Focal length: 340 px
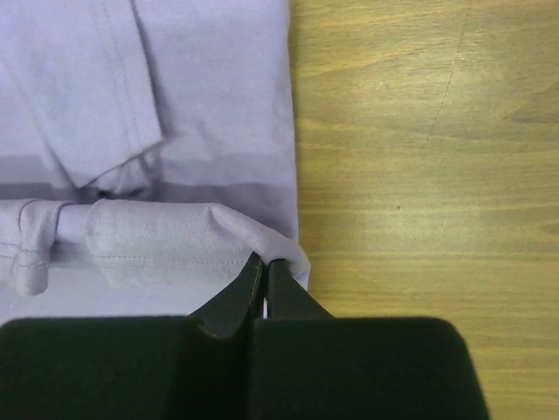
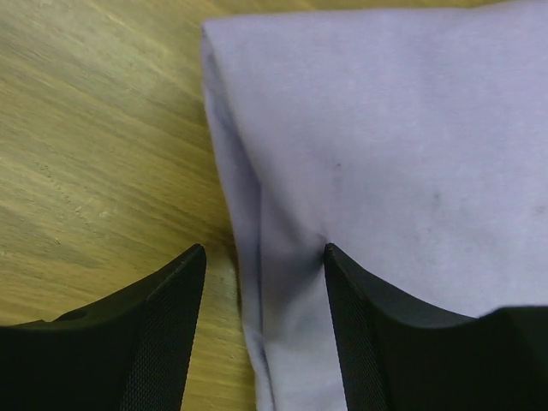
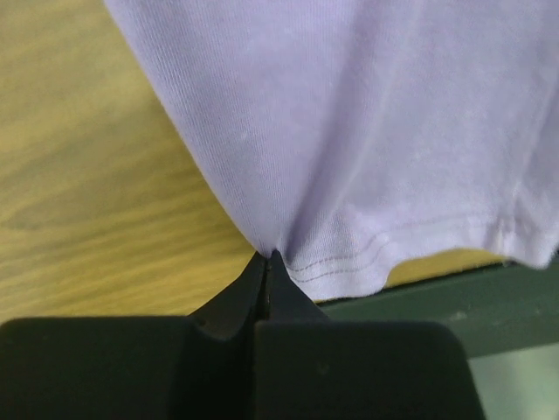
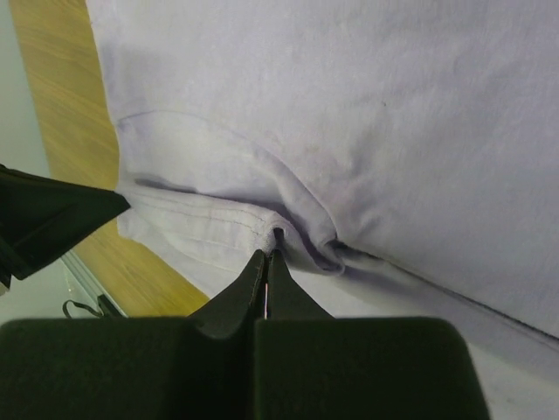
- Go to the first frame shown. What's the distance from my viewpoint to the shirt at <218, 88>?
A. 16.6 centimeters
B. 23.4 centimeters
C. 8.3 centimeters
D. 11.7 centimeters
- A
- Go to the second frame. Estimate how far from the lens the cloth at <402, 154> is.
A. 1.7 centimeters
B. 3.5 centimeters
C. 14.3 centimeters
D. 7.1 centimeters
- C
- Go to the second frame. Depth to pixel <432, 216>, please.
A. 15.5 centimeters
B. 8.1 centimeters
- A
